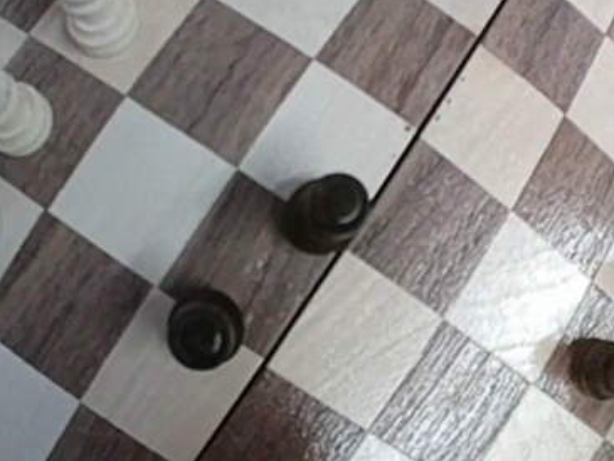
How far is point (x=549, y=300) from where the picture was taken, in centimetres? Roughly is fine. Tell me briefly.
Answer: Close to 13 centimetres.
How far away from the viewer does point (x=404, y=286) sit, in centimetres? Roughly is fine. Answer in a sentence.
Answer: Its depth is about 12 centimetres.
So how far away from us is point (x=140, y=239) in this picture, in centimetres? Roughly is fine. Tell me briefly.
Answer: Estimated at 12 centimetres.
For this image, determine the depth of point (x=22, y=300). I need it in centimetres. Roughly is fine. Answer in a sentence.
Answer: Point (x=22, y=300) sits about 11 centimetres away.
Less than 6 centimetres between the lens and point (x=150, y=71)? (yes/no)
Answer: no
